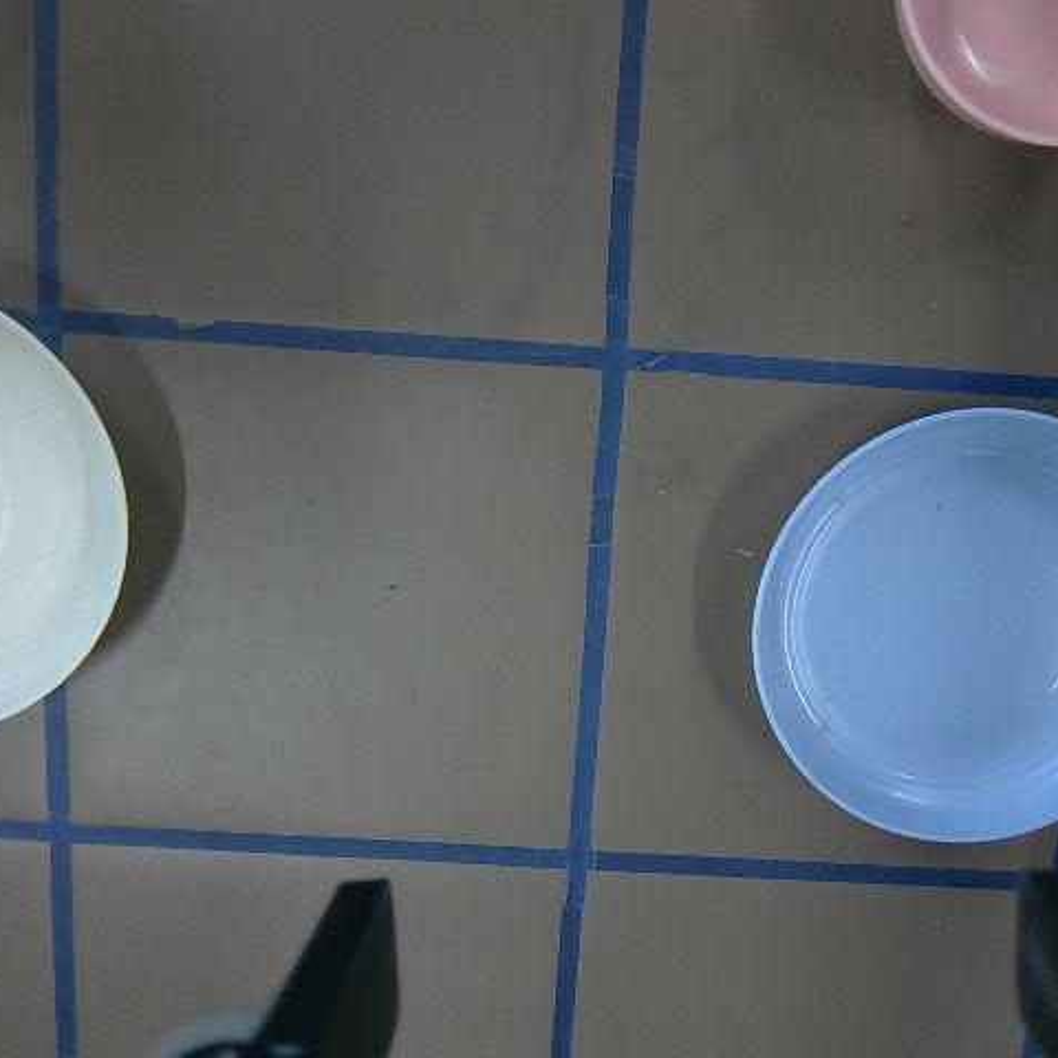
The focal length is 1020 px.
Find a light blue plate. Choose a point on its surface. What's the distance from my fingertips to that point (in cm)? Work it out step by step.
Where the fingertips would meet: at (701, 905), depth ≈ 16.0 cm
Light blue plate: at (975, 627), depth ≈ 47.7 cm
Ahead = object depth - fingertip depth = 47.7 - 16.0 = 31.7 cm
Right of the fingertips ≈ 15.0 cm
Down from the fingertips ≈ -1.1 cm
Straight-line distance = √(ahead² + right² + down²) = √(31.7² + 15.0² + (-1.1)²) = 35.1 cm
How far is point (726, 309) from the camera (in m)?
0.452
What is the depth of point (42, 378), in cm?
42.9
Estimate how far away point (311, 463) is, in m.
0.458
